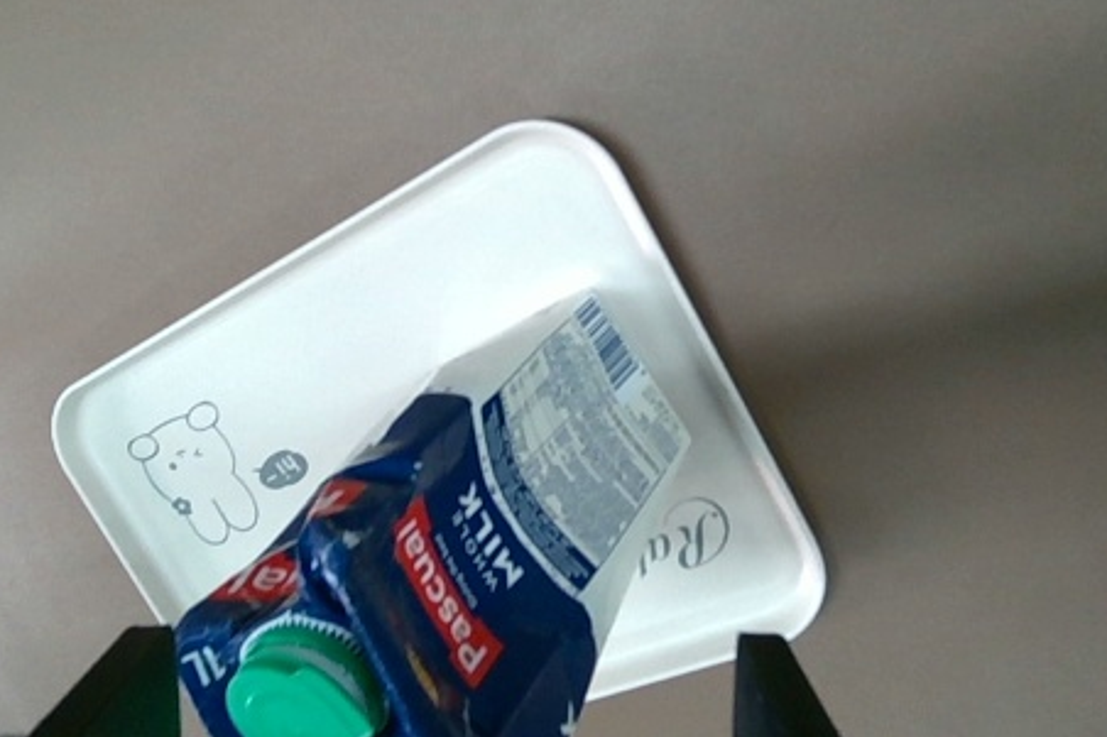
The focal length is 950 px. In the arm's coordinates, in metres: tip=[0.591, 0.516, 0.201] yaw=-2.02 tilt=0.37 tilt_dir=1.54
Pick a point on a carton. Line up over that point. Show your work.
Carton: pixel (437, 640)
Spot straight below the gripper: (673, 339)
Offset right in the picture ≈ -0.026 m
Offset up in the picture ≈ -0.030 m
Picture right, in the arm's axes = (cos(yaw), sin(yaw)) = (cos(-2.02), sin(-2.02)) = (-0.434, -0.901)
Picture up, in the arm's axes = (-sin(yaw), cos(yaw)) = (0.901, -0.434)
Move = offset right * picture right + offset up * picture up = -0.026 * (-0.434, -0.901) + (-0.030) * (0.901, -0.434) = (-0.016, 0.036) m
Goal = tip + move = (0.591, 0.516) + (-0.016, 0.036) = (0.575, 0.552) m
Length of the move = sqrt((-0.016)^2 + 0.036^2) = 0.039 m
Lined up before the move (within 0.02 m)? 0.039 >= 0.02, so no
